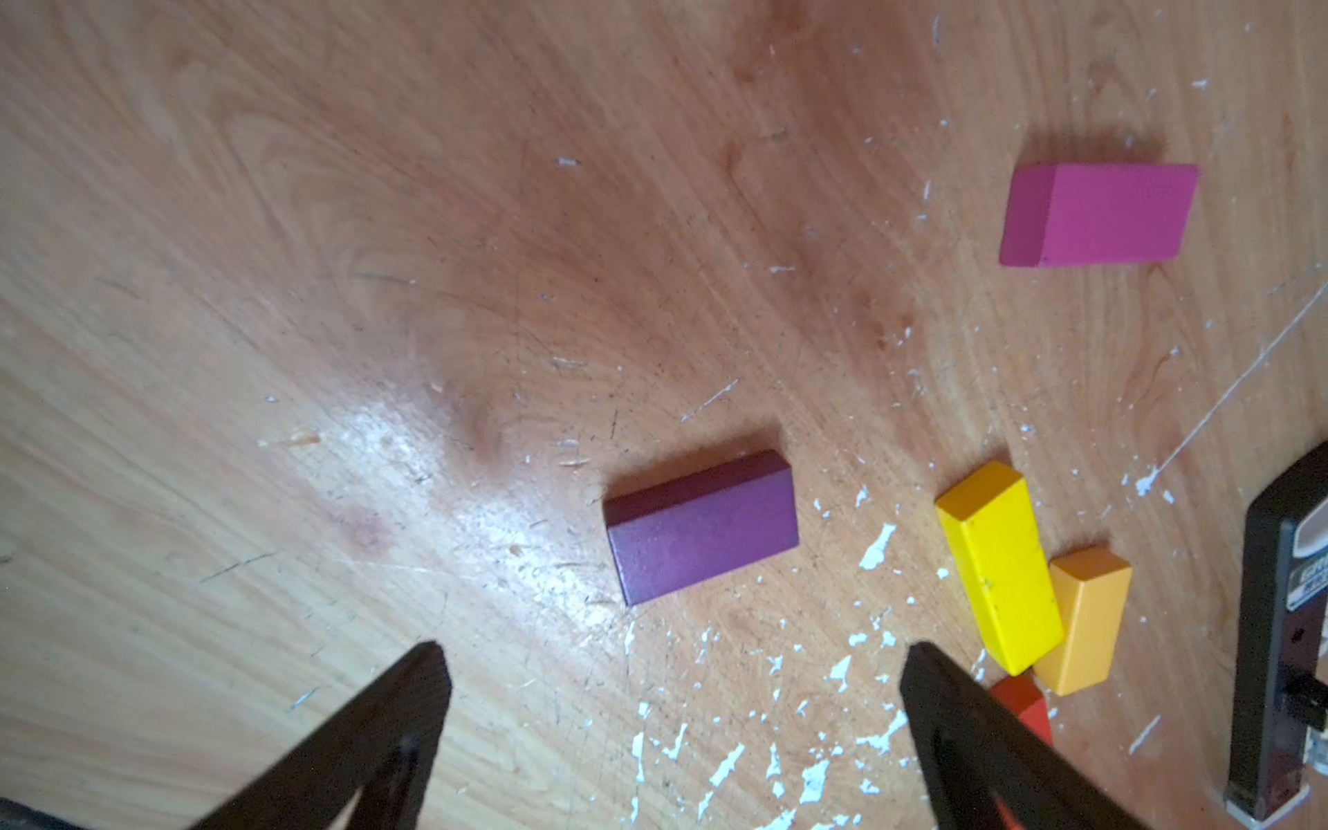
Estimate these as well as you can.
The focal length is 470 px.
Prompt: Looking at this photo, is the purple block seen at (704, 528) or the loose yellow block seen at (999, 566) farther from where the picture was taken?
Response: The loose yellow block

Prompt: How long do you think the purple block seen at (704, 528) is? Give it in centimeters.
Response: 6 cm

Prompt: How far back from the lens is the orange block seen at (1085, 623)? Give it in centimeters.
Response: 20 cm

